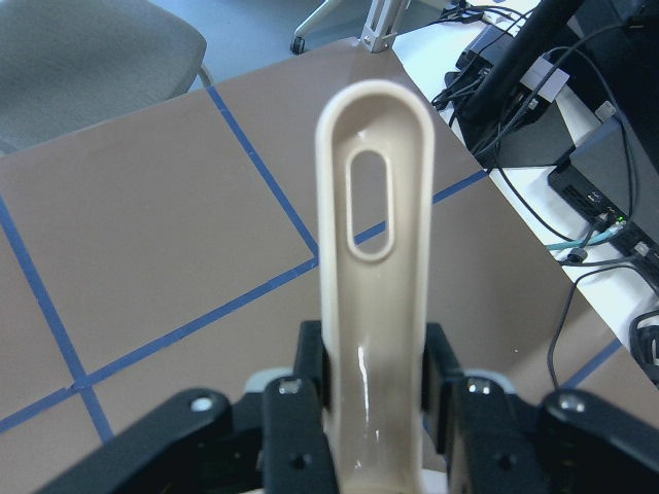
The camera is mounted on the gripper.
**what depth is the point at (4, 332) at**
Roughly 40.6 centimeters.

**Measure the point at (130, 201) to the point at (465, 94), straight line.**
Roughly 45.1 centimeters.

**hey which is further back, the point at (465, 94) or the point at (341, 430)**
The point at (465, 94).

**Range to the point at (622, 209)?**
Roughly 59.8 centimeters.

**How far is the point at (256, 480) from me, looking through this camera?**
Roughly 11.3 centimeters.

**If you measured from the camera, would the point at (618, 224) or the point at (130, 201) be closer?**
The point at (130, 201).

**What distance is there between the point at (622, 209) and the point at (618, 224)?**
Roughly 2.0 centimeters.

